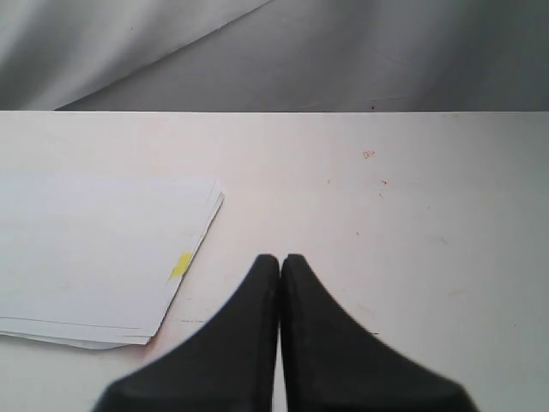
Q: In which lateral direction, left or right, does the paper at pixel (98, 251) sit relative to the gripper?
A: left
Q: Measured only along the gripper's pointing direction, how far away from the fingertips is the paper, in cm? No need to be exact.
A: 26 cm
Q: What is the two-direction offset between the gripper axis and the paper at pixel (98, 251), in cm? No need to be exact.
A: left by 16 cm / down by 12 cm
